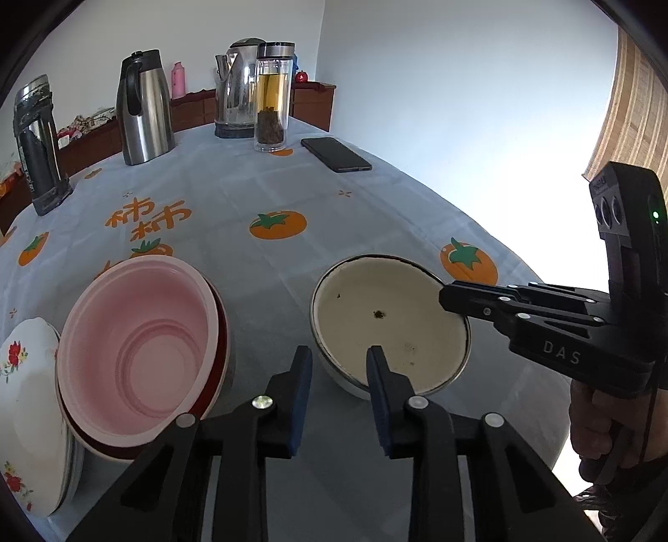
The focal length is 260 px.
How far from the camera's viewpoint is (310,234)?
26.5cm

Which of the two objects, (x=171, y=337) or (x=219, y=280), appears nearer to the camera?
(x=171, y=337)

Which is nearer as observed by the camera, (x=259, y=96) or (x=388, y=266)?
(x=388, y=266)

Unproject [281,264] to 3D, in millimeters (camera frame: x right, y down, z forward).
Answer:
(-51, -21, 231)

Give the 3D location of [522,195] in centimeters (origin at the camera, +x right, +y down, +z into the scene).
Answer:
(96.0, -47.7, 101.6)

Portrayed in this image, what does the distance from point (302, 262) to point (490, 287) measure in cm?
16.2

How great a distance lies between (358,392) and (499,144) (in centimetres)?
145.5

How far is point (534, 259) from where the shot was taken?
108.5 cm

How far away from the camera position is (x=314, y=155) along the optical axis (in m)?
0.417

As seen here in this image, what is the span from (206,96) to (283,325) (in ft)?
7.347

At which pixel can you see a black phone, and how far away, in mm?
(336, 154), 415 mm

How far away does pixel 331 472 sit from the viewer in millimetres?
126

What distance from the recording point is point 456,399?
166 mm

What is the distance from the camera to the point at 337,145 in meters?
0.453

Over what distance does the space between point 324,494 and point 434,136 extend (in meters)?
1.719

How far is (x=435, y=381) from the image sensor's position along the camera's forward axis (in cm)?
13.9

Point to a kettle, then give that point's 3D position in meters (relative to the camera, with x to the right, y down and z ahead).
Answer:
(236, 92), at (-0.219, -0.425, 0.406)

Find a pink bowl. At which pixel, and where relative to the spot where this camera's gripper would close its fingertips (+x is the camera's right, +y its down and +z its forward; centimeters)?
(138, 346), offset (-14.1, 0.7, 0.8)

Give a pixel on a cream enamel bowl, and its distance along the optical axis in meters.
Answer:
(388, 325), 0.165 meters

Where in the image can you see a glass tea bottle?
(272, 96)

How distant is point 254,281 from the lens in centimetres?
21.4

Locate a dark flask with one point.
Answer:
(38,146)

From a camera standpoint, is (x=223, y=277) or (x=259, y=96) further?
(x=259, y=96)
